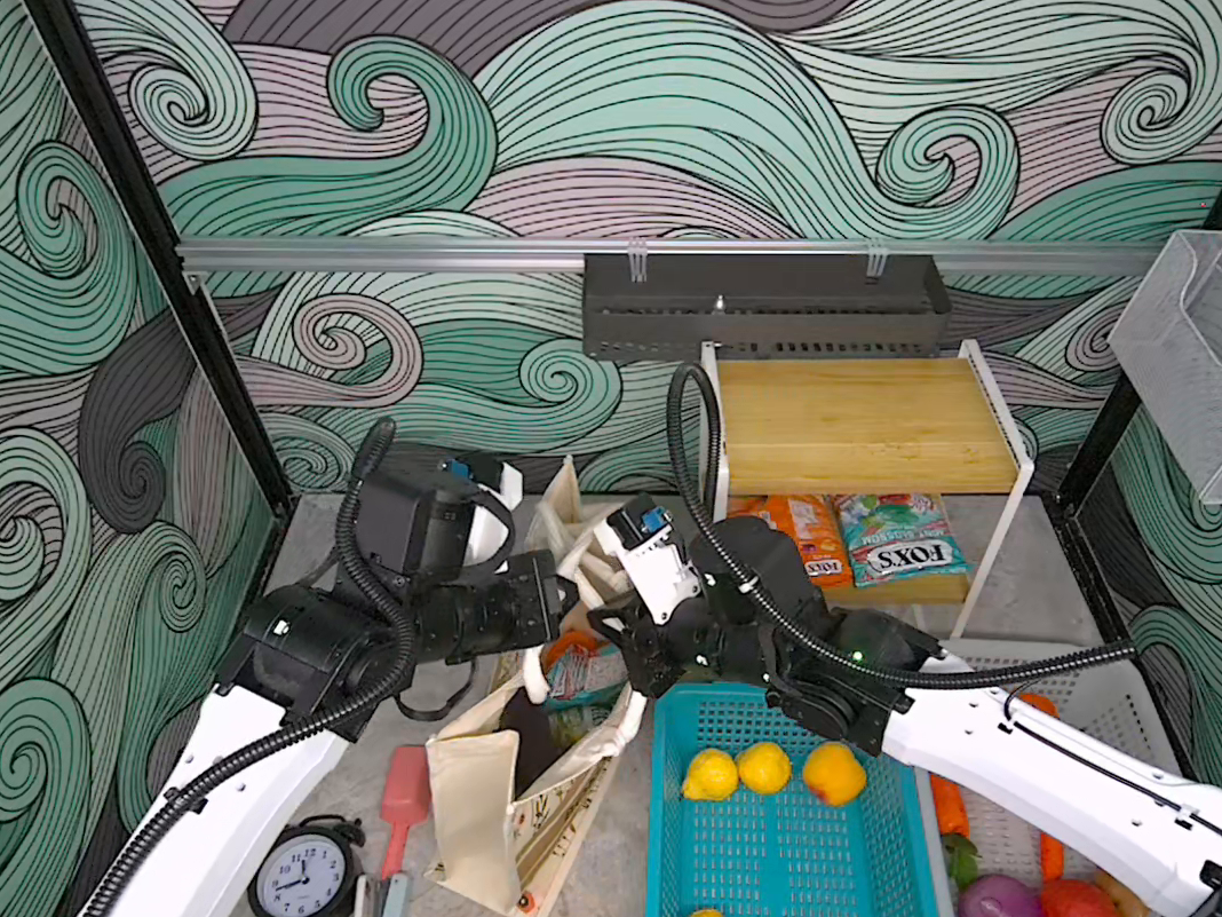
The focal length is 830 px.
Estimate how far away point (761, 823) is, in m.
0.92
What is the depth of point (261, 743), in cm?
41.5
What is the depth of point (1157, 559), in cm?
108.5
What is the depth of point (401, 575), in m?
0.48
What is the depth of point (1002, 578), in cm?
114.3
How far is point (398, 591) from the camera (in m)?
0.48
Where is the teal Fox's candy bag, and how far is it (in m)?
(891, 536), 0.930 m
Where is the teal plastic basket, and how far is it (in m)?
(878, 848), 0.863 m
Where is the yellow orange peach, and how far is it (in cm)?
(834, 773), 90.3 cm
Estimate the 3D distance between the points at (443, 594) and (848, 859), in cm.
58.0
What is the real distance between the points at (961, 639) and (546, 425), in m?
0.61
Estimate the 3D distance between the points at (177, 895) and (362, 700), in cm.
12.1
